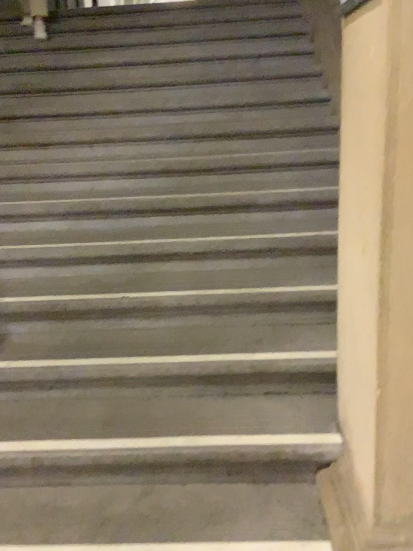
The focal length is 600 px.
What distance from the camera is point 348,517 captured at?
5.65ft

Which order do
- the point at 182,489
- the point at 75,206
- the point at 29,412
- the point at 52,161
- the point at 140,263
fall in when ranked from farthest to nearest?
the point at 52,161 → the point at 75,206 → the point at 140,263 → the point at 29,412 → the point at 182,489

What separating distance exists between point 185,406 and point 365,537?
0.78 meters

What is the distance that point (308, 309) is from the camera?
250cm

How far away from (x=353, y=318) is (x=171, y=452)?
2.59 feet

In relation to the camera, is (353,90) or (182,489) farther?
(182,489)

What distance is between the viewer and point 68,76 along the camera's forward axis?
429cm

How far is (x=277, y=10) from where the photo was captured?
485 centimetres

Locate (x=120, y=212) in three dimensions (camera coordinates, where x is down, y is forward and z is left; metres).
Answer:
(-0.32, 3.03, 0.44)

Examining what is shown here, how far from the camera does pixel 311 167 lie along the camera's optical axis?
3291 mm

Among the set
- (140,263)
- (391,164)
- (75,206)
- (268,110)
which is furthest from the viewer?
(268,110)

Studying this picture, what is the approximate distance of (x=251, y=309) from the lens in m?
2.52

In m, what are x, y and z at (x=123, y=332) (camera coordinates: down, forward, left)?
(0.23, 2.44, 0.34)

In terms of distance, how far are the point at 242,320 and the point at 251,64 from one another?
2466 millimetres

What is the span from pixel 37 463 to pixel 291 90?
293 centimetres

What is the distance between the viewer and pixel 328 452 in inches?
79.3

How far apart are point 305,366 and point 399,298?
32.8 inches

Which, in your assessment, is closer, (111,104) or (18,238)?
(18,238)

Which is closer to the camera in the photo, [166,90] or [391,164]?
[391,164]

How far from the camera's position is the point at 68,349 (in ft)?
7.84

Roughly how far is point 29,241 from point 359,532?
198cm

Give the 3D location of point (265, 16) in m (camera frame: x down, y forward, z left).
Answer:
(-2.06, 4.79, -0.47)

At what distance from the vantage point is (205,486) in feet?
6.52
